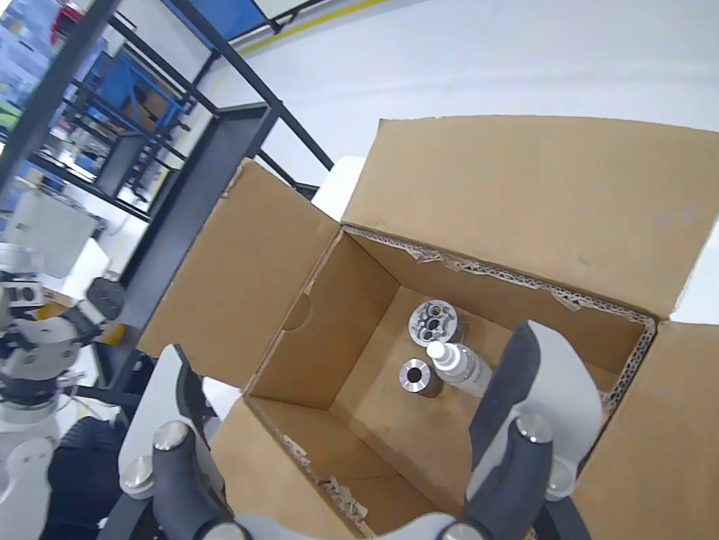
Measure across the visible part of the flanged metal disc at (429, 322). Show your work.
Physical size ≈ 6.1 cm
Endpoints: (408, 326), (458, 317)
Size in the image = √((458 - 408)² + (326 - 317)²) = 51 px
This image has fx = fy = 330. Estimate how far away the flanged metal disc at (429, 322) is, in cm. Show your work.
Distance = focal length × physical size / size in the image = 330 × 6.1 / 51 = 39.5 cm
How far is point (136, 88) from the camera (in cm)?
298.0
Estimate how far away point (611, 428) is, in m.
0.179
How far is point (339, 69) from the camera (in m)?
2.266
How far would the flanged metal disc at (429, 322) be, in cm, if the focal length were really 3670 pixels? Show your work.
Distance = focal length × physical size / size in the image = 3670 × 6.1 / 51 = 439.0 cm
